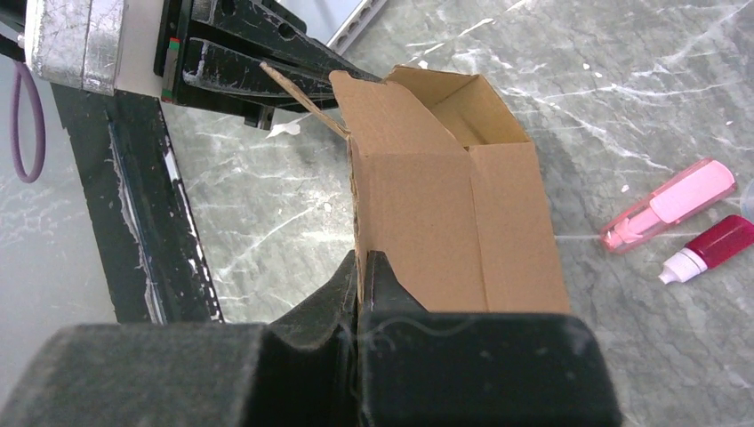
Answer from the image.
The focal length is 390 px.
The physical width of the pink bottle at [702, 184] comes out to 25 mm.
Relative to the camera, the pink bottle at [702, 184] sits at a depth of 245 mm.
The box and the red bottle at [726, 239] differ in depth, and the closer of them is the box.
